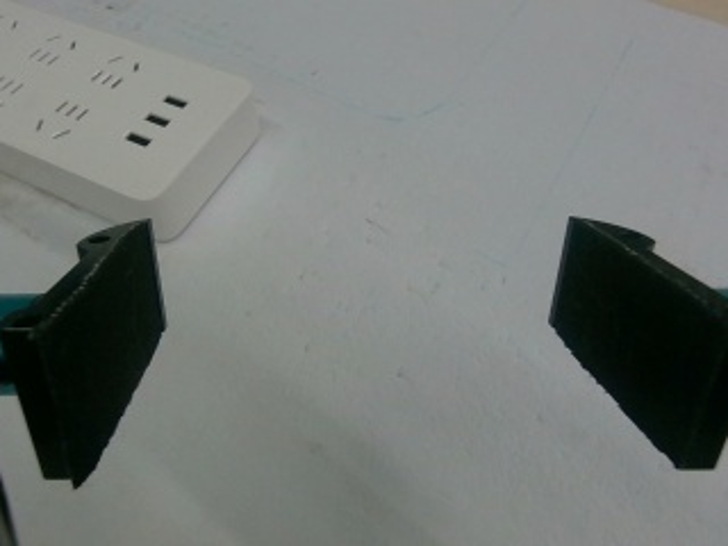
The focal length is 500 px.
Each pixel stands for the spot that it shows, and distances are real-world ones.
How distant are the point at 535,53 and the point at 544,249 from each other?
5.85 inches

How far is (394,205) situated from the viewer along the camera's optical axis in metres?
0.24

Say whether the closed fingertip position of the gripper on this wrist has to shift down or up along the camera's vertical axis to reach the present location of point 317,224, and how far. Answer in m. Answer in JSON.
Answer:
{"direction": "up", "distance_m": 0.029}

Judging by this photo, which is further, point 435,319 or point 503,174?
point 503,174

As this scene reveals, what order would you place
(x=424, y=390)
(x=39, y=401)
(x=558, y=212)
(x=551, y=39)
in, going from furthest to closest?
(x=551, y=39) → (x=558, y=212) → (x=424, y=390) → (x=39, y=401)

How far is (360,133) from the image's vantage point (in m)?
0.26

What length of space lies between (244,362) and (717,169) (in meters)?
0.25

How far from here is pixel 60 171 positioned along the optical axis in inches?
8.03

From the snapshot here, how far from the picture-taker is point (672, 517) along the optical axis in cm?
17.5

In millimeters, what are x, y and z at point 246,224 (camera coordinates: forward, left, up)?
(227, 55, 23)

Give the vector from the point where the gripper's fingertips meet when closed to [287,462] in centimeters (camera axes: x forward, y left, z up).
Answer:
(6.0, 2.5, -6.1)

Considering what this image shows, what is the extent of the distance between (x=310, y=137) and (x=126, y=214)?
10.3cm

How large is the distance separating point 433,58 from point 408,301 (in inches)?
6.71

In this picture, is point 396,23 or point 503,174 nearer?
point 503,174

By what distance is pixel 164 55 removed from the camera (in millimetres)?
243

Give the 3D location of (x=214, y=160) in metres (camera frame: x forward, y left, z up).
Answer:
(0.223, 0.069, 0.052)

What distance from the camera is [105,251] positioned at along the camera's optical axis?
0.08 meters

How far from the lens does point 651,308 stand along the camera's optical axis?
0.09m

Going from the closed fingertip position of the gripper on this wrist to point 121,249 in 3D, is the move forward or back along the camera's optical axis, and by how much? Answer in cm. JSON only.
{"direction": "back", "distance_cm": 2.5}

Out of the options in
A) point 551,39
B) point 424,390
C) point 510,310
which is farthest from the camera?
point 551,39

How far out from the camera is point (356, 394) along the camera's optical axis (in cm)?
18.8

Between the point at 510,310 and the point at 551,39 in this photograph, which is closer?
the point at 510,310

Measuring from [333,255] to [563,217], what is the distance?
0.11 m

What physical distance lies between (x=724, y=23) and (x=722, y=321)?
0.36 m

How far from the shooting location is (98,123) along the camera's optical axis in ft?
0.71

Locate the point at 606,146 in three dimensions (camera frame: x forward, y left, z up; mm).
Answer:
(270, -126, 66)

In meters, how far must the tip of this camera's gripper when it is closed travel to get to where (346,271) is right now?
0.10
